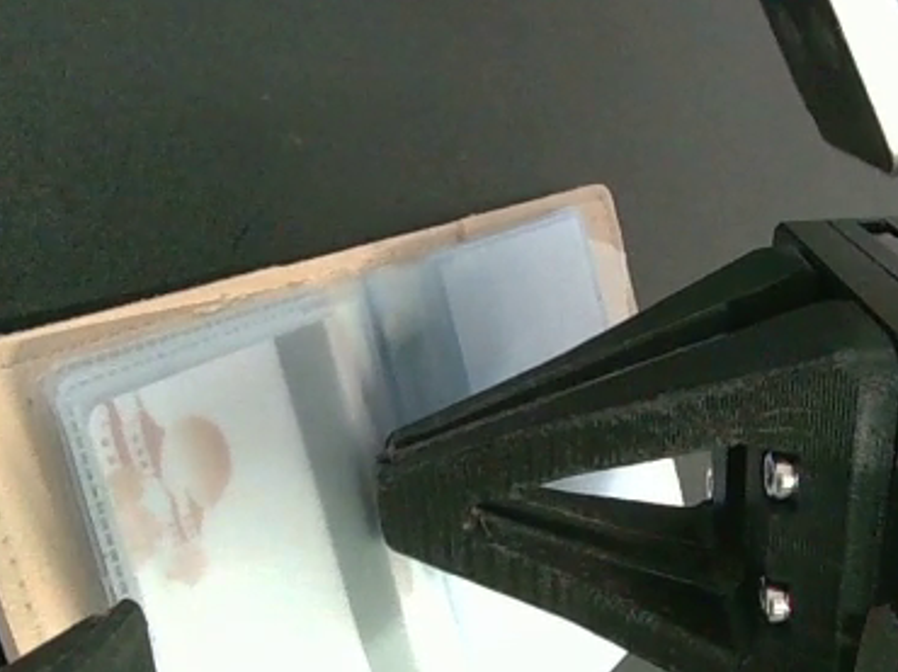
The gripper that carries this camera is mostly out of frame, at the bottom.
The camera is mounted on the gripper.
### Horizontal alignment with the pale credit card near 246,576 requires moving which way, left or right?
Left

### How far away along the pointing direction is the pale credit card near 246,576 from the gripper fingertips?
Approx. 39 millimeters

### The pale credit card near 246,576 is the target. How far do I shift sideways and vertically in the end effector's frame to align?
Left 38 millimeters and down 20 millimeters

